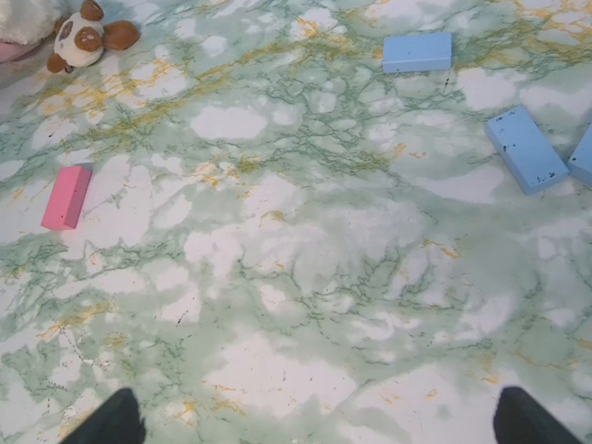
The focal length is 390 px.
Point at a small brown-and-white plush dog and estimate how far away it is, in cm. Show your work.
Position in the image: (83, 39)
Edge pixels: (76, 13), (97, 59)
Size in the image = √((97 - 76)² + (59 - 13)²) = 51 px
Physical size ≈ 6.2 cm
Distance from the camera = focal length × physical size / size in the image = 390 × 6.2 / 51 = 47.4 cm
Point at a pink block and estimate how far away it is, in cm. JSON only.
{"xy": [68, 194], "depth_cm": 38.7}
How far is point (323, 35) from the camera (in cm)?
40.4
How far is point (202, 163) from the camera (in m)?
0.38
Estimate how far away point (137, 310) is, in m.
0.33
